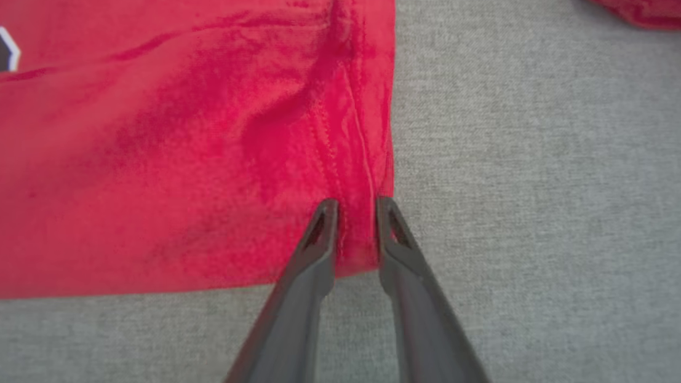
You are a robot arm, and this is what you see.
Input: depth from camera for the spot at pixel (676, 267)
Use millimetres.
Output: 110mm
Input: What distance separates the spot at pixel (441, 124) from the camera, in millimetres?
Output: 116mm
Input: What is the true 3D distance from the spot at pixel (496, 210) to the spot at pixel (441, 124), in millimetres?
Output: 38mm
